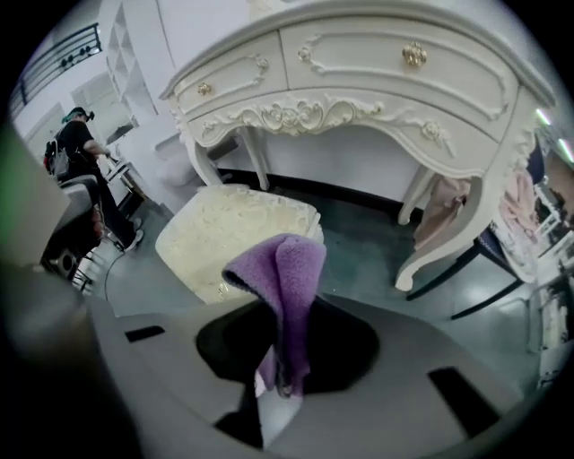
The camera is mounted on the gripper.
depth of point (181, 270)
20.7 centimeters
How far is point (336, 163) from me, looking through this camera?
67.2 centimeters
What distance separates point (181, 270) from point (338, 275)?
59.0 centimeters
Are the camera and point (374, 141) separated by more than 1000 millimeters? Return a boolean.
false
